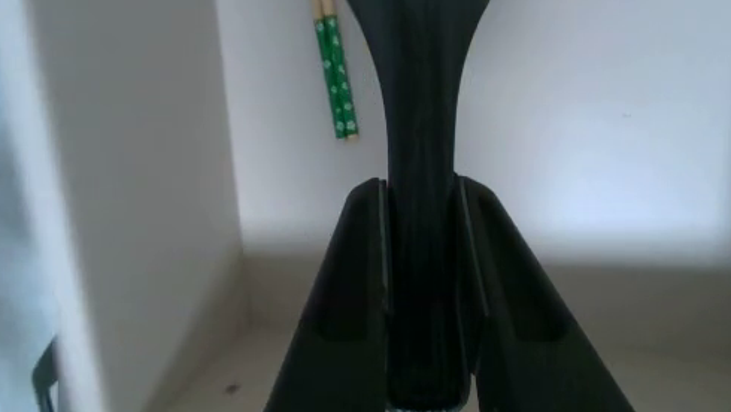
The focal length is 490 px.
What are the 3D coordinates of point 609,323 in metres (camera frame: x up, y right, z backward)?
(-0.074, 0.155, -0.301)

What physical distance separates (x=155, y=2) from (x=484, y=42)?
0.184m

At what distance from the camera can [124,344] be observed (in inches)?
9.28

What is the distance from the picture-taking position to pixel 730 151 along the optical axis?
0.265 m

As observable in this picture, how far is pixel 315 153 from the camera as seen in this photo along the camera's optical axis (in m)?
0.327

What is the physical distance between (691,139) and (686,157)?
0.010 metres

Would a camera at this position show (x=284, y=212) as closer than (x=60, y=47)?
No

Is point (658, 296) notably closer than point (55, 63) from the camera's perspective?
No

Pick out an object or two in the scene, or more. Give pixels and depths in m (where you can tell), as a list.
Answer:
- black utensil (418,70)
- open drawer (133,160): 0.246 m

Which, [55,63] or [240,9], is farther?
[240,9]

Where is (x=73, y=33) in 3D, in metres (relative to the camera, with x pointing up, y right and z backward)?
(0.074, -0.124, -0.212)

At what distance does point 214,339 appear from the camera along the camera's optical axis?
1.024ft

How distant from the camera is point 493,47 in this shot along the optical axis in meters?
0.286

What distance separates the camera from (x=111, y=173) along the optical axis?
231mm

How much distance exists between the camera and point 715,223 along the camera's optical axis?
0.274m

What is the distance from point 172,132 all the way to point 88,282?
0.096 meters

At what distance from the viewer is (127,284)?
0.237m

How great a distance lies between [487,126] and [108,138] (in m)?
0.205
